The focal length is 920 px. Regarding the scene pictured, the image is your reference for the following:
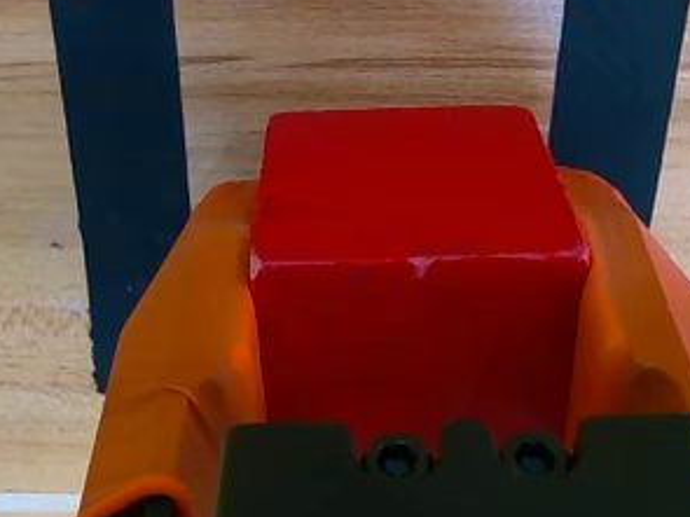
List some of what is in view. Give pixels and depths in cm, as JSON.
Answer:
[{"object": "red cube", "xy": [419, 253], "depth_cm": 10.9}, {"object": "black tape square", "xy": [127, 92], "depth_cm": 15.1}]

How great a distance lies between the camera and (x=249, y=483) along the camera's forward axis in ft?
0.237

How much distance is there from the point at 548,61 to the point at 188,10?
5.9 cm

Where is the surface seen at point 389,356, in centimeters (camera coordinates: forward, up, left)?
(11.6, -1.2, -0.6)

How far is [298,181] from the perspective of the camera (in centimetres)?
12.2

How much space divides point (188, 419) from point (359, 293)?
2.6 centimetres

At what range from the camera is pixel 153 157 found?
0.157 m

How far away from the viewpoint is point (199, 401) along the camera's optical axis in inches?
3.87

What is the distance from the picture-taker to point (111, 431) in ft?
0.313

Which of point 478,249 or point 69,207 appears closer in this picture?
point 478,249

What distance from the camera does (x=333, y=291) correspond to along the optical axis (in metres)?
0.110

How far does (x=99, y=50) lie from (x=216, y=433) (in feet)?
0.248

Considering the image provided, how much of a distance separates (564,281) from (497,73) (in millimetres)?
50

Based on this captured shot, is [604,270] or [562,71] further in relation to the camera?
[562,71]

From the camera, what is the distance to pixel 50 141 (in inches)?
6.12

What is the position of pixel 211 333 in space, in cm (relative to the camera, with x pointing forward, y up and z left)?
(10.4, -0.8, 1.5)

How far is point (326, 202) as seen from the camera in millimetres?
118

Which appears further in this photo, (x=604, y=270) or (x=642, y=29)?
(x=642, y=29)
